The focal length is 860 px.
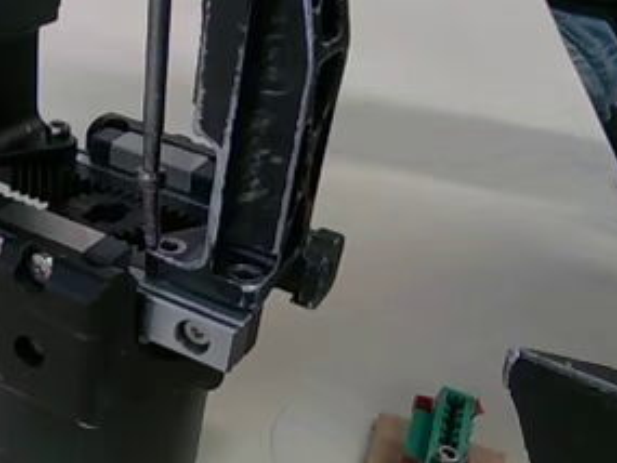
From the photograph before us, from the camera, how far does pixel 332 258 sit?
0.514 ft

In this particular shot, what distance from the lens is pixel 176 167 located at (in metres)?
0.157

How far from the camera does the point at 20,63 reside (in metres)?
0.158

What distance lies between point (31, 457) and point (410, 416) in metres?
0.100

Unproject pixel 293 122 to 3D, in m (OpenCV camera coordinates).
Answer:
(-0.003, -0.016, 0.127)

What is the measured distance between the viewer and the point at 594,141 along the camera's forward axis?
15.67 inches

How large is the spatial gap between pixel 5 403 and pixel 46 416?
0.011 metres

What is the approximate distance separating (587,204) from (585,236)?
2.6 centimetres

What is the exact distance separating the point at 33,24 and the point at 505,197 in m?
0.218

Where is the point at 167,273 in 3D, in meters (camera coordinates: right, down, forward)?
(-0.023, 0.007, 0.137)

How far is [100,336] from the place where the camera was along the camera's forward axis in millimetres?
130

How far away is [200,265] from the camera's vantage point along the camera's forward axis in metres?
0.135

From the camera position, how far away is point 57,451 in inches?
6.08

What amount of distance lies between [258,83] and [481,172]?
0.235 metres

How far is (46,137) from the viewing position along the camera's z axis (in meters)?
0.165

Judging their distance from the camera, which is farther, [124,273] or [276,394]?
[276,394]

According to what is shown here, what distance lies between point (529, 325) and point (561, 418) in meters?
0.175

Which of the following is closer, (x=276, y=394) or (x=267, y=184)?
(x=267, y=184)

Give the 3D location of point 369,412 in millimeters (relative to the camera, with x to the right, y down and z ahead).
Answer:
(15, 45, 217)

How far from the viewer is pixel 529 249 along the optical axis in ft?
1.005
